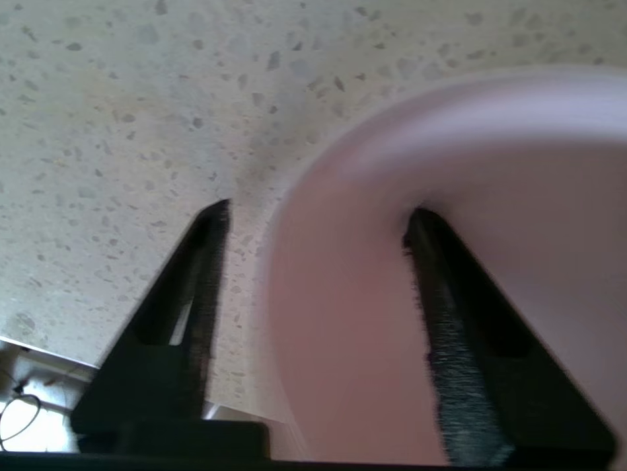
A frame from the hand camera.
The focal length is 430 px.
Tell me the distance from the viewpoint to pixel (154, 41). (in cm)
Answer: Pixel (154, 41) appears at a camera distance of 9.8 cm.
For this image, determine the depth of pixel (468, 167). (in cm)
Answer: Pixel (468, 167) sits 12.3 cm from the camera.
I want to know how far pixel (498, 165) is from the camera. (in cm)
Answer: The picture puts pixel (498, 165) at a depth of 12.1 cm.
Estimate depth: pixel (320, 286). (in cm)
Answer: The picture puts pixel (320, 286) at a depth of 14.3 cm.
